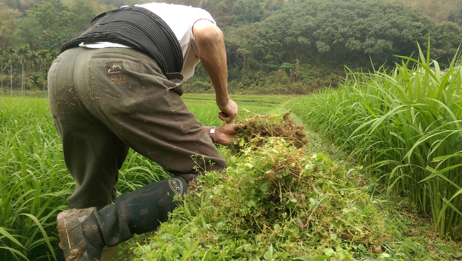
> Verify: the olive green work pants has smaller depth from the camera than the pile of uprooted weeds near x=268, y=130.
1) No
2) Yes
2
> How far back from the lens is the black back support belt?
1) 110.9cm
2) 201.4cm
1
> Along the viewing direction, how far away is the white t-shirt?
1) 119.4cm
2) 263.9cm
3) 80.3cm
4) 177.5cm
1
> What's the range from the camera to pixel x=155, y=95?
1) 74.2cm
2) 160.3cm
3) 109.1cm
3
